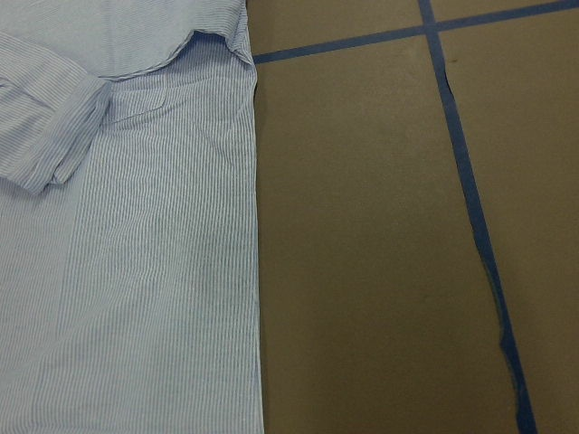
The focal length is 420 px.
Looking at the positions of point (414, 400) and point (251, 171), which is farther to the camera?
point (251, 171)

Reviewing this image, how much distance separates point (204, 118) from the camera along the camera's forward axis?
355 mm

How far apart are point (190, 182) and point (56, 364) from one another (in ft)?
0.536

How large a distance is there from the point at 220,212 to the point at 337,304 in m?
0.112

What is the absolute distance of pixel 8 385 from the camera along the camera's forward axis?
297 mm

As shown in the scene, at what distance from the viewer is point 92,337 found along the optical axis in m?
0.299

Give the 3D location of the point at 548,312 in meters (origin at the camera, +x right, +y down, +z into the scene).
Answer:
(0.162, 0.061, 0.261)

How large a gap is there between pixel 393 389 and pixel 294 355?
6.5 centimetres

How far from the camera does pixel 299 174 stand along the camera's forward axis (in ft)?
1.061

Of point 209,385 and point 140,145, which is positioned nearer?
point 209,385

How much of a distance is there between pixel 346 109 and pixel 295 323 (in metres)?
0.172

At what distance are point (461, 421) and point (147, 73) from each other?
36.8 cm

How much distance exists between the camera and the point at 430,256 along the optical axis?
0.285 meters

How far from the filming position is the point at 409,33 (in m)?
0.353

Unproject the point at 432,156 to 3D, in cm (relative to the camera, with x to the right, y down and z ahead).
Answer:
(10.5, -4.4, 31.0)

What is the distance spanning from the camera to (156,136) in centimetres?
35.7

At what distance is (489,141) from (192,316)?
24.9 cm

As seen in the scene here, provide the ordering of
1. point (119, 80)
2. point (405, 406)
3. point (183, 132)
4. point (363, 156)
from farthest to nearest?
point (119, 80) > point (183, 132) > point (363, 156) > point (405, 406)

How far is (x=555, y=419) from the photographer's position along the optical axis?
241 mm

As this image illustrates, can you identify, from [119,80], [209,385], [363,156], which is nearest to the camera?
[209,385]

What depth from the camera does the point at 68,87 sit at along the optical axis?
0.373 meters

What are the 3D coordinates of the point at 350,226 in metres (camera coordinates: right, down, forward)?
(0.043, 0.008, 0.302)

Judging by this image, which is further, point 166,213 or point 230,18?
point 230,18
